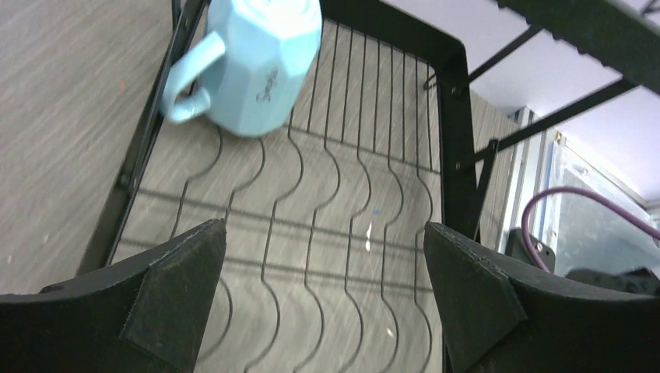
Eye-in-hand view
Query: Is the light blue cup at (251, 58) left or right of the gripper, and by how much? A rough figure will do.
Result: 2 inches left
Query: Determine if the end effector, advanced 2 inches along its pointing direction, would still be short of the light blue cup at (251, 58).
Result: Yes
